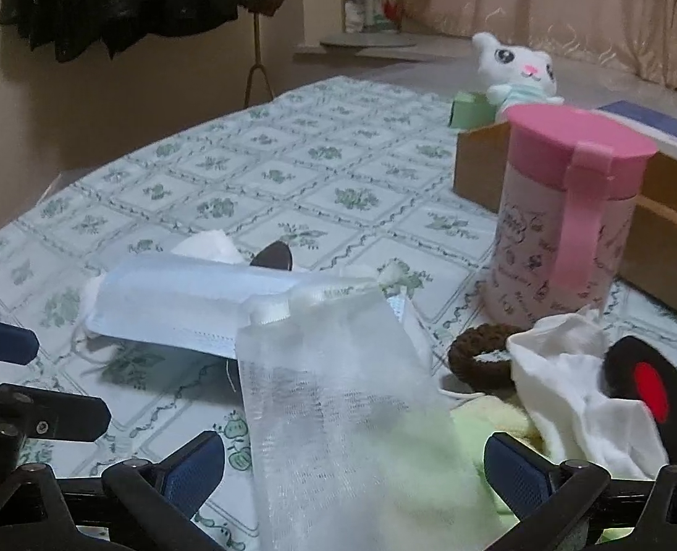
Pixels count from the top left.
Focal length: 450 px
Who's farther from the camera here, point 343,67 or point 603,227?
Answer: Point 343,67.
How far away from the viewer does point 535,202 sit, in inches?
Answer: 9.3 inches.
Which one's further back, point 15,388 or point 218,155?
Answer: Point 218,155.
